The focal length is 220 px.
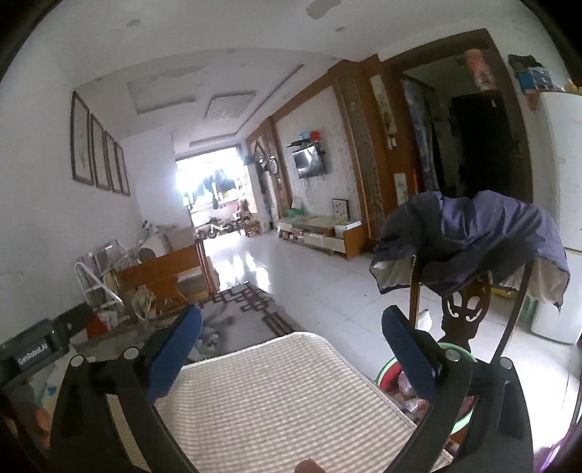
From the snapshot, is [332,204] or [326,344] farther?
[332,204]

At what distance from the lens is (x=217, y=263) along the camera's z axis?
144.41 inches

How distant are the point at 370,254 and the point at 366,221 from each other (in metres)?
0.417

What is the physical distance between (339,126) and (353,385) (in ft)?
9.227

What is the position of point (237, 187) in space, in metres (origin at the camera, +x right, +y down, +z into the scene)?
(-1.368, -1.480, 5.422)

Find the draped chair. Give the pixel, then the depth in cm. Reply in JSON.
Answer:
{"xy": [469, 247], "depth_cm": 42.1}

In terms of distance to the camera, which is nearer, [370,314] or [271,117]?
[370,314]

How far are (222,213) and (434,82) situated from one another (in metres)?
5.278

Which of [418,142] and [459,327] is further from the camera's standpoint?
[418,142]

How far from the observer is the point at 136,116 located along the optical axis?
1970mm

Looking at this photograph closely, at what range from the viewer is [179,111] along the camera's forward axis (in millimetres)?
2444

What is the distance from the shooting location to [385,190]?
222.4cm

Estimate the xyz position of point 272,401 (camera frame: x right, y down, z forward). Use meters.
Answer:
(-0.032, 0.264, 0.312)

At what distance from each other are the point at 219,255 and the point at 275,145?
2360 millimetres

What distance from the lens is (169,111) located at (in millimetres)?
2328

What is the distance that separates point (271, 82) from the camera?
2402 mm

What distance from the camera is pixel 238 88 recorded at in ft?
7.828

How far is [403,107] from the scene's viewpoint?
1.739 m
